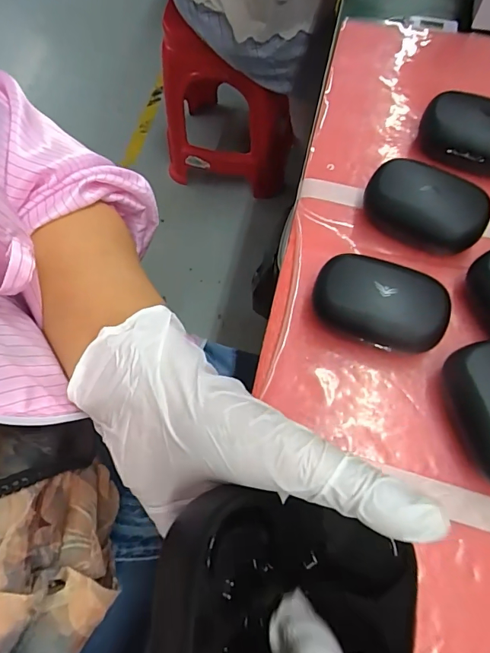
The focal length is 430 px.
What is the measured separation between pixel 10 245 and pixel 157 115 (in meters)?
1.580

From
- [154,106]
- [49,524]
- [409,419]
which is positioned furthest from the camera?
[154,106]

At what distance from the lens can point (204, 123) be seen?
150.8 centimetres

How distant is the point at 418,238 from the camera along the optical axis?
312 mm

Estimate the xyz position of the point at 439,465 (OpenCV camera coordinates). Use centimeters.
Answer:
(11.9, 8.5, 26.1)

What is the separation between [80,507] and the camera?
223 millimetres

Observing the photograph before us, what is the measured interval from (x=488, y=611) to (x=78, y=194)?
1.042 ft

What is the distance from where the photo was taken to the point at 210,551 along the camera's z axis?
0.150 meters

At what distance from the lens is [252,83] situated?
0.989 metres

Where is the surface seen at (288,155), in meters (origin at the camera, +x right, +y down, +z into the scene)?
(0.119, -0.464, 1.157)

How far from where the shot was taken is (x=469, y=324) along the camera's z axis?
295 millimetres

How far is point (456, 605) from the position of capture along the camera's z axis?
23.2 cm

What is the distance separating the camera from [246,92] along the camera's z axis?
1020 mm

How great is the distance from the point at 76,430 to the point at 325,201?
0.251 metres

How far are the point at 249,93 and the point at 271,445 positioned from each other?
41.44 inches

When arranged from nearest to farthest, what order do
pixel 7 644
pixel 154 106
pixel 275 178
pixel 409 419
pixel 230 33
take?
pixel 7 644 → pixel 409 419 → pixel 230 33 → pixel 275 178 → pixel 154 106

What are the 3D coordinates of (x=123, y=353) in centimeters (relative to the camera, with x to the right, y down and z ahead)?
(-5.1, 1.2, 18.0)

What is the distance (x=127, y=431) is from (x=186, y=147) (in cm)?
119.5

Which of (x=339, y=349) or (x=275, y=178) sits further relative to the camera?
(x=275, y=178)

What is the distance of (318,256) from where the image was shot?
0.317 meters

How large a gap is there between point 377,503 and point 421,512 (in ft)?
0.048

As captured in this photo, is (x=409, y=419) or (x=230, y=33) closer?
(x=409, y=419)
